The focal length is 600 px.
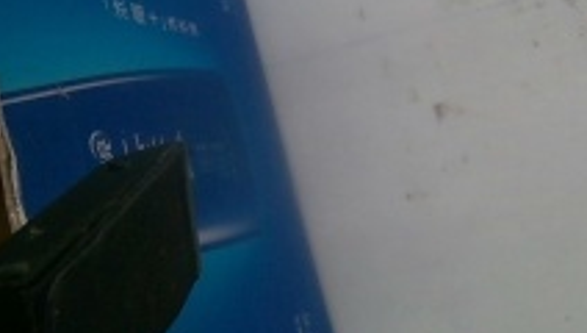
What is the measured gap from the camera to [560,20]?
0.807ft

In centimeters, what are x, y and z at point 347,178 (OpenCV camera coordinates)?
(2.7, 0.6, 28.9)

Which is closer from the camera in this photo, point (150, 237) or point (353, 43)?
point (150, 237)

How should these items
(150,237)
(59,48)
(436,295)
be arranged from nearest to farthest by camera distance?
1. (150,237)
2. (59,48)
3. (436,295)

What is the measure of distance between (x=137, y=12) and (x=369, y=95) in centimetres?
11.6

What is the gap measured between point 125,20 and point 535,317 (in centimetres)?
20.9

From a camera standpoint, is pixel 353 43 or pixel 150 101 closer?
pixel 150 101

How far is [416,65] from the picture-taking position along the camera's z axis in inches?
10.67

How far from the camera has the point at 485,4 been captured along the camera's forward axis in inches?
10.12

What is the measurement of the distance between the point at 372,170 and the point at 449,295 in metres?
0.069

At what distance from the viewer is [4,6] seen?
153 mm

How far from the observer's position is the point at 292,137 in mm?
297

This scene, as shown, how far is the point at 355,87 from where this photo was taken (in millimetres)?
283

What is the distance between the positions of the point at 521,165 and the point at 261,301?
12.6 cm

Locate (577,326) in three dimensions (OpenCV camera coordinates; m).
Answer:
(0.127, 0.072, 0.257)

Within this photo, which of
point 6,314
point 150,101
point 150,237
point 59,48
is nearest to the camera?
point 6,314

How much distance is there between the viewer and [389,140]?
280 millimetres

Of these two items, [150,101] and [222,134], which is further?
[222,134]

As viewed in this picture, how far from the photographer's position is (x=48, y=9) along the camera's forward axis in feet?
0.550

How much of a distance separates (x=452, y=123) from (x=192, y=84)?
116mm

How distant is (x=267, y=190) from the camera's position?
0.269m

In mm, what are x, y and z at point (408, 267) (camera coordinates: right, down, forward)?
(55, 48, 283)

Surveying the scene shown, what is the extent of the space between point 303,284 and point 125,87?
0.427 ft
